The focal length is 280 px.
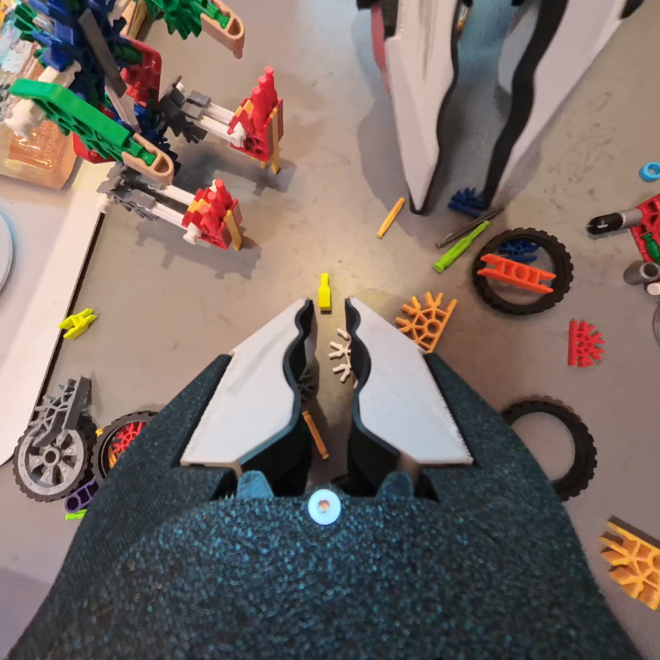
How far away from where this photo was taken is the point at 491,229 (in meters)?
0.15

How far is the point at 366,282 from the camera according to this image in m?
0.15

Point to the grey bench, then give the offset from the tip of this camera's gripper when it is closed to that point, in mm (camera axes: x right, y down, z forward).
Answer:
(214, 321), offset (-67, 11, 8)

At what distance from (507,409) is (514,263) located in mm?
73

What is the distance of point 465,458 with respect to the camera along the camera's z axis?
2.50 inches

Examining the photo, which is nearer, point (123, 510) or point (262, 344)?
point (123, 510)

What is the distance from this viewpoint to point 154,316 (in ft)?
0.53

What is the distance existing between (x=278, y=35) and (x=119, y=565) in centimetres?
27.1

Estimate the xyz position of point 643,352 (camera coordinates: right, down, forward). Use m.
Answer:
(0.155, 0.011, 0.137)

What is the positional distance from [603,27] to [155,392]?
9.45 inches

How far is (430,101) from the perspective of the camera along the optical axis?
0.347 ft

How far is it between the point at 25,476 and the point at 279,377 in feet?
0.57

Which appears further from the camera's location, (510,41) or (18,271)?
(18,271)

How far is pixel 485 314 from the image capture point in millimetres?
147

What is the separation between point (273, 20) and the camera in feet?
0.61

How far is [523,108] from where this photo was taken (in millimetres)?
109

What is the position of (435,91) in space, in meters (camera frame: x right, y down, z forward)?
(0.039, -0.089, 0.104)

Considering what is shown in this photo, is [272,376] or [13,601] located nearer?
[272,376]
